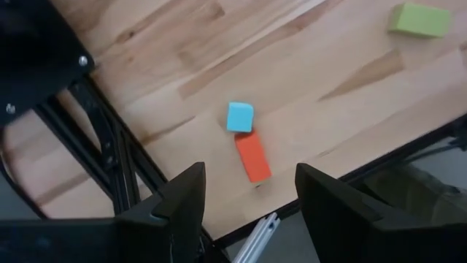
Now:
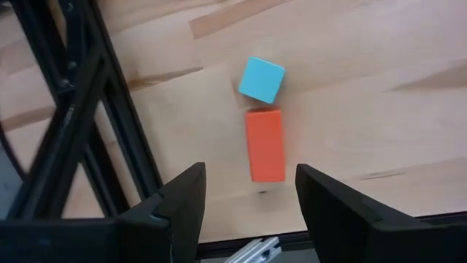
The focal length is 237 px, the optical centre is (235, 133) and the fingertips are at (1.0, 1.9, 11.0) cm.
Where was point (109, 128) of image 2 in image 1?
[137, 177]
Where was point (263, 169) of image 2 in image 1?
[256, 172]
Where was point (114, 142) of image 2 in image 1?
[141, 185]
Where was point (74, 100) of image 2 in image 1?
[123, 169]
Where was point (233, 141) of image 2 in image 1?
[228, 159]
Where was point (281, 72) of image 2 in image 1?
[251, 110]
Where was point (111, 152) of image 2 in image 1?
[140, 192]
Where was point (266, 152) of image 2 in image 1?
[256, 161]
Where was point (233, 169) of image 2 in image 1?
[233, 177]
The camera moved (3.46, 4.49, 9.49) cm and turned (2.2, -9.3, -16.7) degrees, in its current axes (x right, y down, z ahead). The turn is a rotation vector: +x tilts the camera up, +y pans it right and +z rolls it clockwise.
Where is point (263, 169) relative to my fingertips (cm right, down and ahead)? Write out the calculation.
Match in image 1: (256, 172)
Lens distortion: small
Without the rotation = (256, 172) rotated by (-2.2, 9.3, 16.7) degrees = (281, 193)
Shift in y = 193 - 169 = 24 px
Pixels from centre = 193 - 133 = 60 px
Depth = (focal length * move down - pixels from centre * move ahead) / shift = (237 * 4.49 - 60 * 9.49) / 24 = (1064.13 - 569.4) / 24 = 494.73 / 24 = 20.6 cm
Right of the camera = (x - centre x) * depth / focal length = (263 - 235) * 20.6 / 237 = 2.4 cm
Down from the camera = (y - centre y) * depth / focal length = (169 - 133) * 20.6 / 237 = 3.1 cm
From the fingertips = (right, down, depth) - fingertips = (2.4, 3.1, 20.6) - (1.0, 1.9, 11.0) = (1.4, 1.2, 9.6) cm
If I closed now, would that point be between the fingertips? no
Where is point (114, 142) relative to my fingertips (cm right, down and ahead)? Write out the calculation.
Match in image 1: (141, 185)
Lens distortion: small
Without the rotation = (141, 185) rotated by (-2.2, 9.3, 16.7) degrees = (171, 169)
Shift in x = 171 - 114 = 57 px
Pixels from centre = 171 - 235 = -64 px
Depth = (focal length * move right - pixels from centre * move ahead) / shift = (237 * 3.46 - (-64) * 9.49) / 57 = (820.02 - (-607.36)) / 57 = 1427.38 / 57 = 25.0 cm
Right of the camera = (x - centre x) * depth / focal length = (114 - 235) * 25.0 / 237 = -12.8 cm
Down from the camera = (y - centre y) * depth / focal length = (142 - 133) * 25.0 / 237 = 0.9 cm
From the fingertips = (right, down, depth) - fingertips = (-12.8, 0.9, 25.0) - (1.0, 1.9, 11.0) = (-13.8, -1.0, 14.0) cm
If I closed now, would that point be between the fingertips? no
